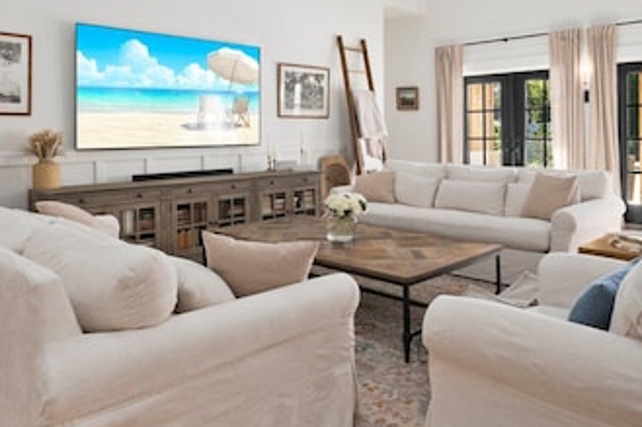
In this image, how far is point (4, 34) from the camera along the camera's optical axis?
4.28 metres

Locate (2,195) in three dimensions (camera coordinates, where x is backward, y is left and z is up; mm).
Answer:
(-4480, 2335, 166)

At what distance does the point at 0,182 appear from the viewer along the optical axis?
4447 mm

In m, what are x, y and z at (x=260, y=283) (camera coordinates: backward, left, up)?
(-2.11, 0.20, -0.24)

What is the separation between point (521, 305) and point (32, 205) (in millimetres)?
3562

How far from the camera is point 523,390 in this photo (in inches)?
61.5

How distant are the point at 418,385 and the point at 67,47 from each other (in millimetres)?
3792

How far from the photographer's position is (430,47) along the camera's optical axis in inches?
297

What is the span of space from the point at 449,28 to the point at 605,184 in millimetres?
3618

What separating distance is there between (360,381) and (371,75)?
481 centimetres

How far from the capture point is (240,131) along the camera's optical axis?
18.9ft

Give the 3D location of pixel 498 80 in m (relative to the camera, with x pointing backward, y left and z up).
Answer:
(-7.15, -2.38, 1.77)

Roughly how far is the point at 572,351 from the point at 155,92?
14.6 ft

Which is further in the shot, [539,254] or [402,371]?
[539,254]

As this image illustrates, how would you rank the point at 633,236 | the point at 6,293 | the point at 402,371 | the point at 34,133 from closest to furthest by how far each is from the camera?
the point at 6,293, the point at 402,371, the point at 633,236, the point at 34,133

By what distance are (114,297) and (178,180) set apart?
3.42 metres

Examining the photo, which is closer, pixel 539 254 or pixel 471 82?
pixel 539 254

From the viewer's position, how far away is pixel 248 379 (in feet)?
6.25

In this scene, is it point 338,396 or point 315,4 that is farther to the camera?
point 315,4

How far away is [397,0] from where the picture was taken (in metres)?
7.16

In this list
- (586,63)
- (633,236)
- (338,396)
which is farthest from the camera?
(586,63)

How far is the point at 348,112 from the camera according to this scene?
22.2 feet

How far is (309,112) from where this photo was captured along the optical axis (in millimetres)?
6423
